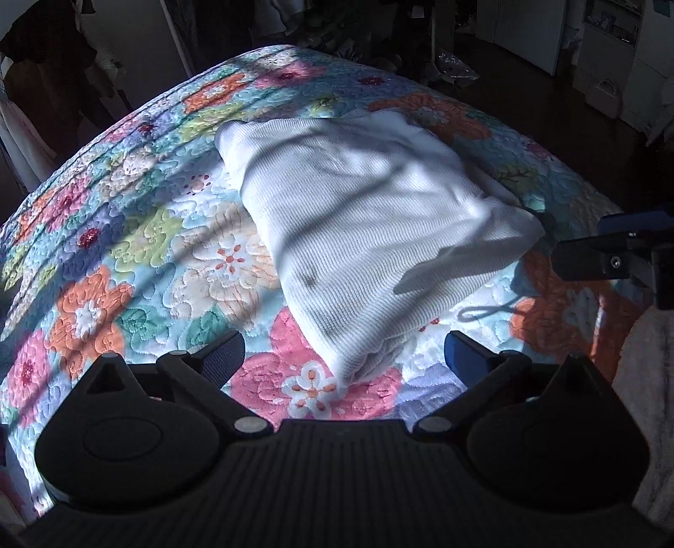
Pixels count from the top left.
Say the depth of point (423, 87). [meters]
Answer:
About 0.517 m from the camera.
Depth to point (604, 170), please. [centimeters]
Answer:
The camera is 120.2 cm from point (604, 170).
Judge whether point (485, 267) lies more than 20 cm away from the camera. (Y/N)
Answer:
Y.
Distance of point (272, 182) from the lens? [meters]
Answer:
The camera is 0.340 m from point (272, 182).
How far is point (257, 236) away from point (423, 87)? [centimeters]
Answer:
That's roughly 42.8 cm.
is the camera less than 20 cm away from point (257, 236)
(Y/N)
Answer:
N.
